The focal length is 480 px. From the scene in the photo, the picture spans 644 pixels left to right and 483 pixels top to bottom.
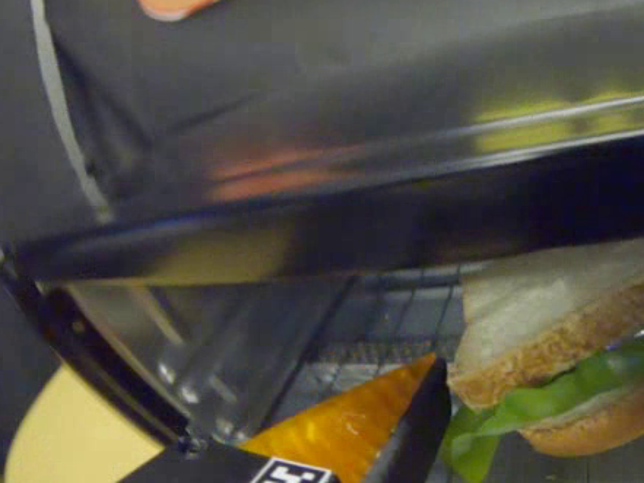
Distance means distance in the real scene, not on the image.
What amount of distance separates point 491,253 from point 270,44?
0.58 meters

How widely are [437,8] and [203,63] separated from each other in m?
0.36

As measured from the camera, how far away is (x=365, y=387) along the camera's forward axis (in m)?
0.14

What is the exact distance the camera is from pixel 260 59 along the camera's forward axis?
58.7 centimetres

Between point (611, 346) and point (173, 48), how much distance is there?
28.89 inches

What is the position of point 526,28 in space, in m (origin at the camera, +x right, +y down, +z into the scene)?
(0.196, -0.255, 0.409)

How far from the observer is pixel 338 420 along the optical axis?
0.12 meters

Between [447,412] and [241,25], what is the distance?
23.66 inches

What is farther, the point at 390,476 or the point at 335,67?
the point at 335,67

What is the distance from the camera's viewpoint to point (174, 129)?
2.369 ft

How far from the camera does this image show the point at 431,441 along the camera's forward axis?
0.13 m

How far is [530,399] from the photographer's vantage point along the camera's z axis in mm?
103

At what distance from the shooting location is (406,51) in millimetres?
487

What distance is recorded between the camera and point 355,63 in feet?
1.72

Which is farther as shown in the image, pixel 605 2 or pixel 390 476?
pixel 605 2

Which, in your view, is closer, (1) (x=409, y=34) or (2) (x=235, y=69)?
(1) (x=409, y=34)

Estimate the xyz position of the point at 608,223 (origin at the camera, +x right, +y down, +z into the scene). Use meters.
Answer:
(0.043, -0.002, 0.061)
